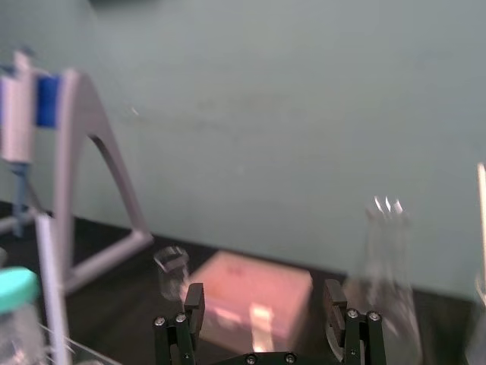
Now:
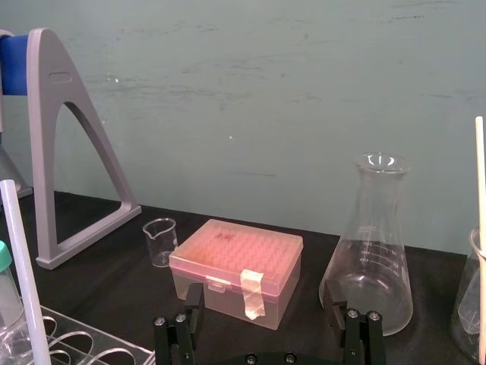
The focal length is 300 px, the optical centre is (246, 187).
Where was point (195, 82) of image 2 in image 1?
[210, 116]
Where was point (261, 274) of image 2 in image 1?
[270, 310]
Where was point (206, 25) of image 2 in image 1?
[222, 65]
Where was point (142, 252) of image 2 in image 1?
[152, 281]
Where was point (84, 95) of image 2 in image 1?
[108, 129]
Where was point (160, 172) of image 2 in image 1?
[171, 200]
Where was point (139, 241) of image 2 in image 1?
[149, 270]
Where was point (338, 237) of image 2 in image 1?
[346, 277]
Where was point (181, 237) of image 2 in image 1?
[192, 269]
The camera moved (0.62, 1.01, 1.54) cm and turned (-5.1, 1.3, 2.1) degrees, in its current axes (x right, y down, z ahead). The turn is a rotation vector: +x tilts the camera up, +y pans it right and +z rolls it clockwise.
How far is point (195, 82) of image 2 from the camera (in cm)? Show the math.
Match in image 1: (210, 116)
Lens distortion: small
Without the rotation = (210, 116) rotated by (5.1, -1.3, -2.1) degrees = (199, 88)
Parallax in y = 88 - 82 = 6 px, too small to triangulate
Depth ≈ 68.8 cm
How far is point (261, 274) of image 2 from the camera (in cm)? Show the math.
Match in image 1: (270, 310)
Lens distortion: small
Without the rotation = (270, 310) rotated by (5.1, -1.3, -2.1) degrees = (266, 279)
Parallax in x = 266 - 261 = 5 px, too small to triangulate
Depth ≈ 26.1 cm
